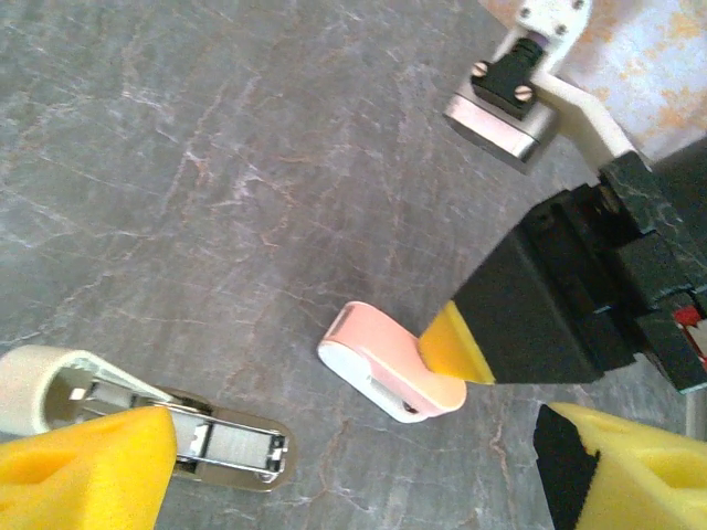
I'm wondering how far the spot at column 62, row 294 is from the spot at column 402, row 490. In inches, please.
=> Approximately 6.7in
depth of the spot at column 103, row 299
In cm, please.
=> Approximately 17.7cm
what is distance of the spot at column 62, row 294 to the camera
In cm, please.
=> Approximately 17.2cm
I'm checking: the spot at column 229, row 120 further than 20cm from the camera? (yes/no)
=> Yes
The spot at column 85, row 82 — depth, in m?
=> Approximately 0.213m
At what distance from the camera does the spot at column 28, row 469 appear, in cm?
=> Approximately 7.3cm
